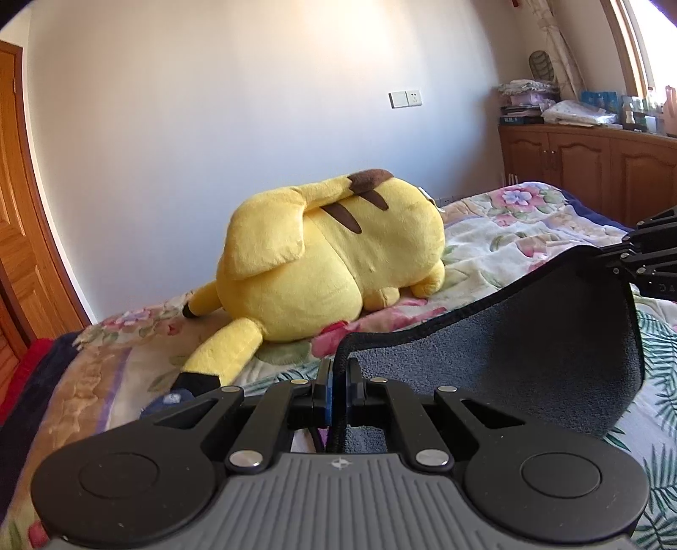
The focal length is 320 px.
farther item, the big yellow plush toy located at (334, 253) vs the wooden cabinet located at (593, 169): wooden cabinet
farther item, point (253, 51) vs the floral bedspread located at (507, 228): point (253, 51)
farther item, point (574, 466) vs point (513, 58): point (513, 58)
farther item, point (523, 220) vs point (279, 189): point (523, 220)
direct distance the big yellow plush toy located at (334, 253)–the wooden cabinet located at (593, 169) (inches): 52.1
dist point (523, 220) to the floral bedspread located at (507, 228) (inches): 2.9
